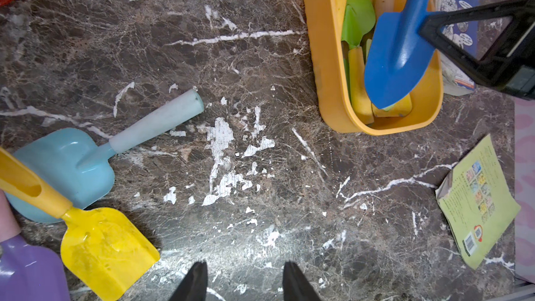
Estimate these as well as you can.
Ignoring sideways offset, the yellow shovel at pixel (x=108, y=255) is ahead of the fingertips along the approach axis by 87 mm.
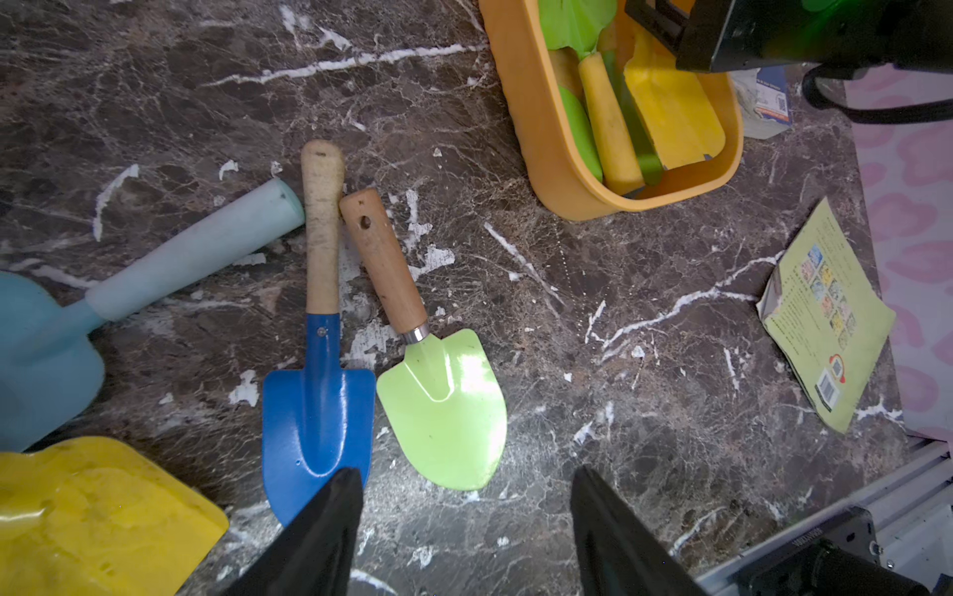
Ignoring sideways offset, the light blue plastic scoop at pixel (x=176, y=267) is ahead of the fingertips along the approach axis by 92 mm.
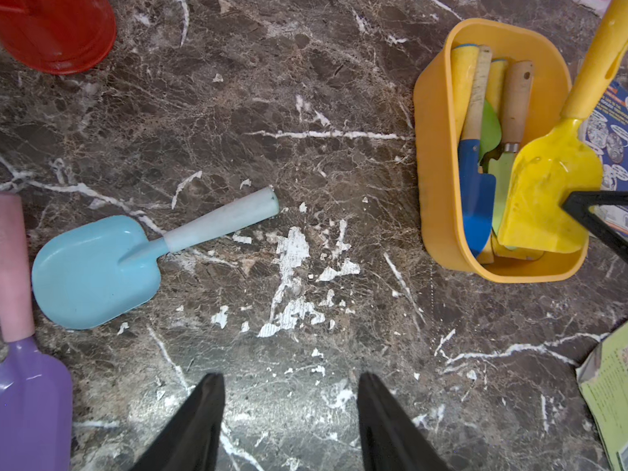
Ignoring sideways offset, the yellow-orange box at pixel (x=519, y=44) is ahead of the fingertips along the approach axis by 288 mm.
